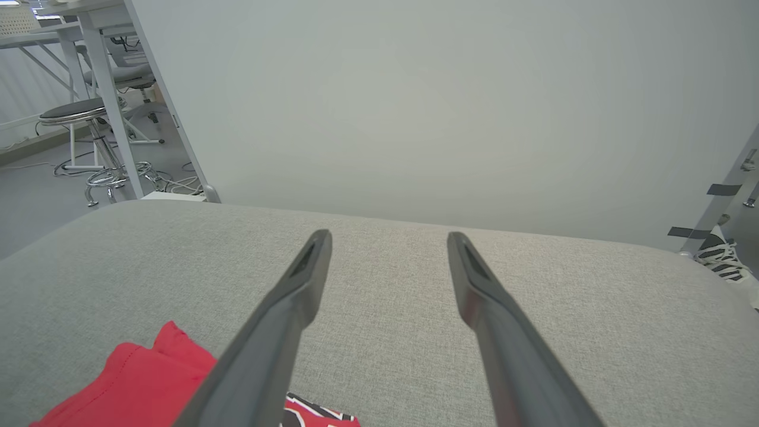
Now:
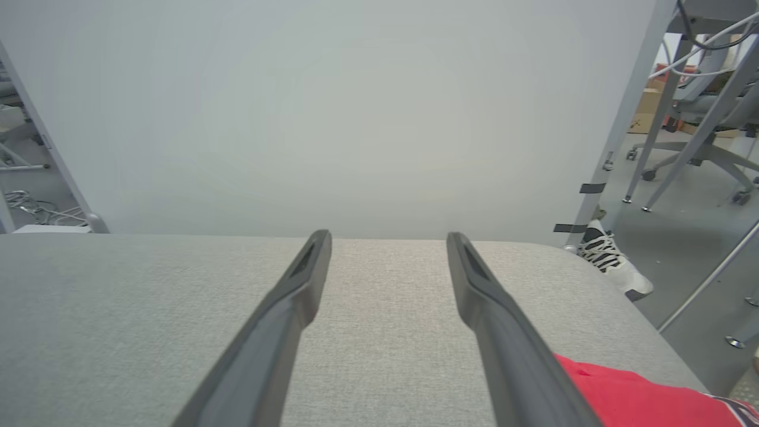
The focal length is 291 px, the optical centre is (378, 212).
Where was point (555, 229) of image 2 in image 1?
[670, 232]
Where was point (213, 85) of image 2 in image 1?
[321, 71]
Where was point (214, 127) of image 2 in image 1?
[319, 111]
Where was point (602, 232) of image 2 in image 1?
[723, 240]
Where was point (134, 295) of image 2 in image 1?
[265, 259]
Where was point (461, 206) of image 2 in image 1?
[561, 200]
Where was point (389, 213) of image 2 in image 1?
[480, 201]
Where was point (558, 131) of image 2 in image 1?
[691, 123]
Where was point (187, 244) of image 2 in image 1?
[300, 218]
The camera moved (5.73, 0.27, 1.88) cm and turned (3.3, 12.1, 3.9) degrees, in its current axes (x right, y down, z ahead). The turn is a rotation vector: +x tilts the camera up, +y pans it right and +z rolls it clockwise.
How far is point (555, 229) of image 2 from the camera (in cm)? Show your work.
Match in image 1: (670, 232)
Lens distortion: too large to triangulate
Estimated depth ~ 60.7 cm
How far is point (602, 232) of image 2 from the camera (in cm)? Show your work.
Match in image 1: (723, 240)
Lens distortion: too large to triangulate
Estimated depth ~ 75.2 cm
